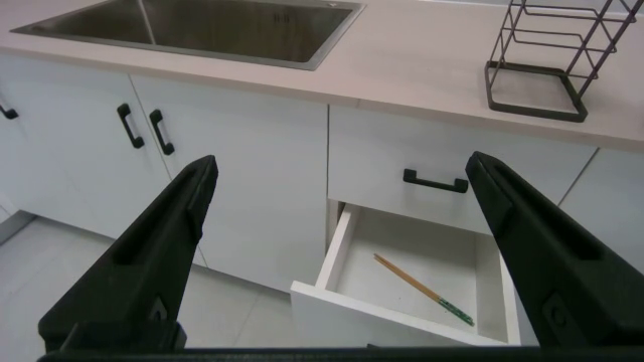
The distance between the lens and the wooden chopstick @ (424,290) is 0.688 metres.
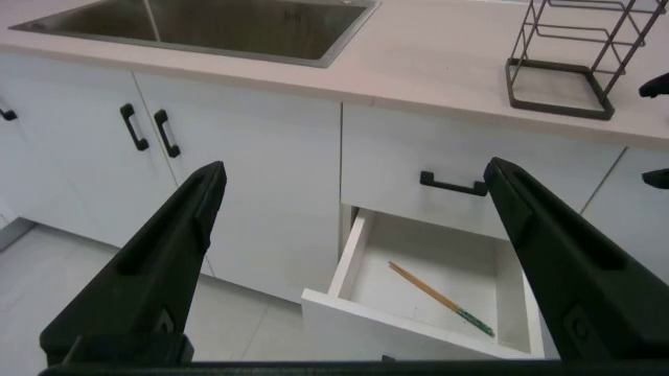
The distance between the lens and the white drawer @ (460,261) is 0.747 metres.
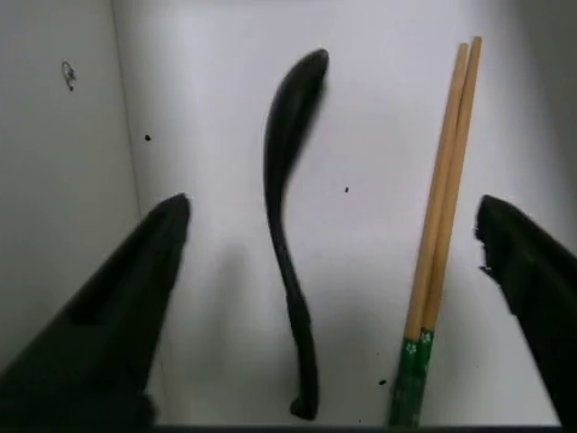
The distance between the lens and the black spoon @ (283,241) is 0.180 metres.
